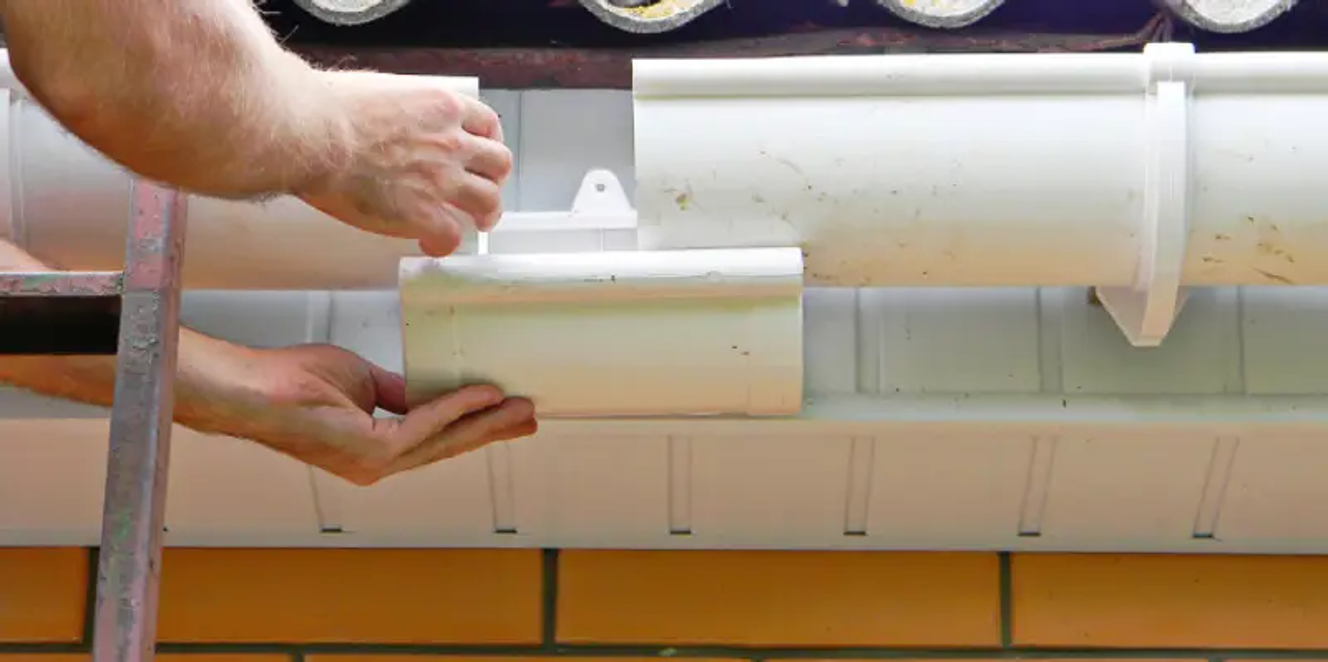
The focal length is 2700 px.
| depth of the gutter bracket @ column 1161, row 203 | 141 centimeters. |
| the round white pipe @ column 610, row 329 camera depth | 144 centimeters. |
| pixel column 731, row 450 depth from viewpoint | 161 centimeters. |
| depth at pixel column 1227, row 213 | 141 centimeters. |
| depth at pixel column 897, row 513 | 166 centimeters. |
